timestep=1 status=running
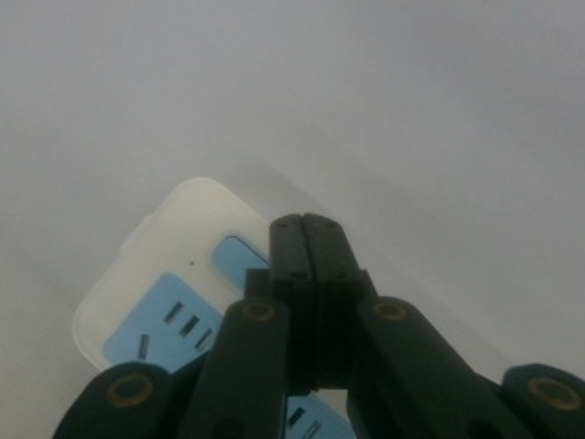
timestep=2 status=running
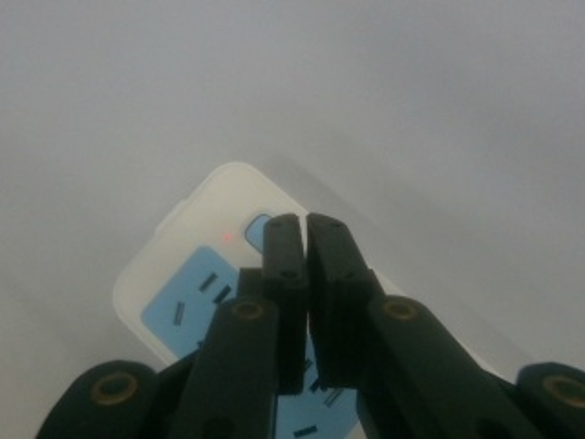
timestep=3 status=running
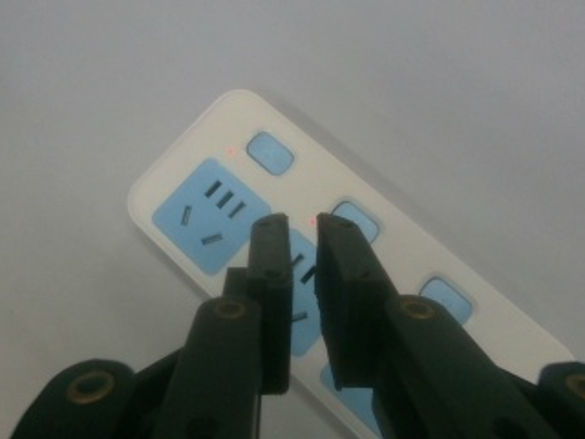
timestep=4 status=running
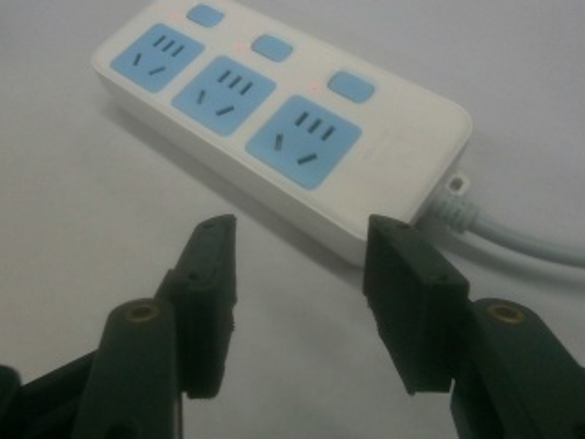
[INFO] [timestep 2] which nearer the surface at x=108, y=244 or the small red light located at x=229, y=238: The small red light located at x=229, y=238.
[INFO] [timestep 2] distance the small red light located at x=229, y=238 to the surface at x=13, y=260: 10.3 cm.
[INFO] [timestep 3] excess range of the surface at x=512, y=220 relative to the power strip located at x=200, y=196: 3.0 cm.
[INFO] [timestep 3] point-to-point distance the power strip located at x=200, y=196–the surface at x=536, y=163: 15.0 cm.
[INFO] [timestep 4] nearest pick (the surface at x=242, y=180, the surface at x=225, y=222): The surface at x=225, y=222.
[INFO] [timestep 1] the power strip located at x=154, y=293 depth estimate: 12.3 cm.
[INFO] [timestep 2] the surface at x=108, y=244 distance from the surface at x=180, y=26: 10.3 cm.
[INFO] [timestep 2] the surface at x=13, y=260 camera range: 16.4 cm.
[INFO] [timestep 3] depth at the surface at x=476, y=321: 14.2 cm.
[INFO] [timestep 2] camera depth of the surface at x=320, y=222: 10.1 cm.
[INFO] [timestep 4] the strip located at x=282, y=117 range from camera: 16.0 cm.
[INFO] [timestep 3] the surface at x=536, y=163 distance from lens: 18.6 cm.
